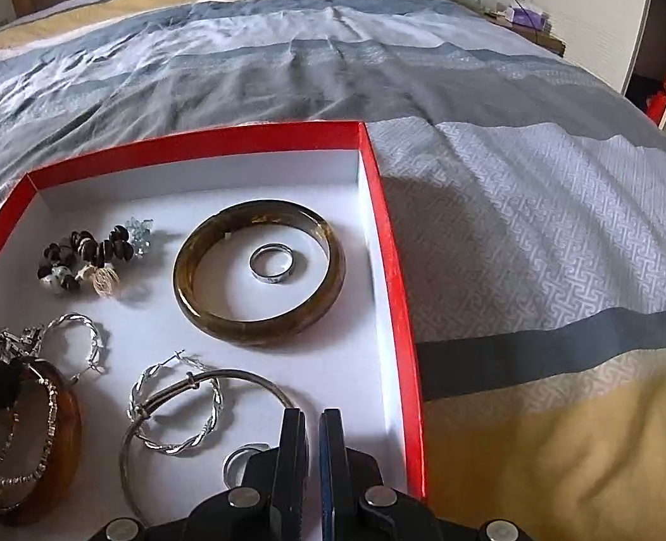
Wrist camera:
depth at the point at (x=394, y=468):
11.0 cm
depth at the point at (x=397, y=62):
37.8 cm
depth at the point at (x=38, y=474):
9.7 cm
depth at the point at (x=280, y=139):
19.2 cm
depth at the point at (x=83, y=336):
14.8 cm
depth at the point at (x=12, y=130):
33.5 cm
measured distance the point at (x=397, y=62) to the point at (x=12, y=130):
45.8 cm
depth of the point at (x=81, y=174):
19.2 cm
